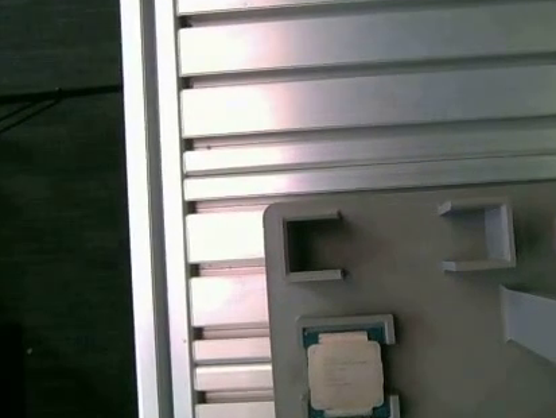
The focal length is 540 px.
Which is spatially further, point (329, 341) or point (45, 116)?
point (45, 116)

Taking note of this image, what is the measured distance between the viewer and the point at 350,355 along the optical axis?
0.30 m

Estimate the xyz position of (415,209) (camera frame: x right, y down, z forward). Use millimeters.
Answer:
(84, 0, 320)

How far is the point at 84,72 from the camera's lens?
1.29 m

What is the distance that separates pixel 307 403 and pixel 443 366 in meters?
0.09

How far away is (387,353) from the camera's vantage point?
316 millimetres

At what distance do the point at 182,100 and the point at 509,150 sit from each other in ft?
0.69

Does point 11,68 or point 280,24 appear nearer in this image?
point 280,24

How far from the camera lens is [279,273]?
329 mm

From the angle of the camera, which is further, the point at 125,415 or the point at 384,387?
the point at 125,415

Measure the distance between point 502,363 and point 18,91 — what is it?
130.9cm

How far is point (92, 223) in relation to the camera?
4.113ft

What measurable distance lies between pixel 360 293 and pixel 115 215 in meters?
1.01

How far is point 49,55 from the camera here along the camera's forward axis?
131.2 cm

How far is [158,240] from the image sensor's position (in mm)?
352

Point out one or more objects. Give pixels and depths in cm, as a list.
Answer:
- holder (443,349): 31.1 cm
- worktop (443,108): 32.7 cm
- cpu (345,378): 30.3 cm

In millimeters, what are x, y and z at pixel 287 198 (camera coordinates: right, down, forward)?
(7, -6, 339)

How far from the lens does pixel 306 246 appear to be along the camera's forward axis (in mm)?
328
